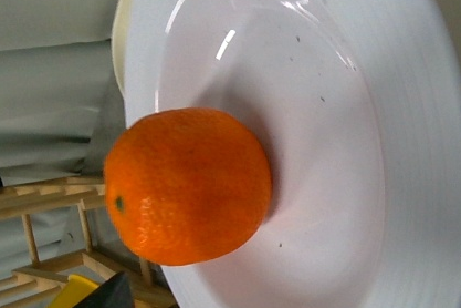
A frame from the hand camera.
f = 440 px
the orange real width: 0.07 m
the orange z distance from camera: 0.18 m
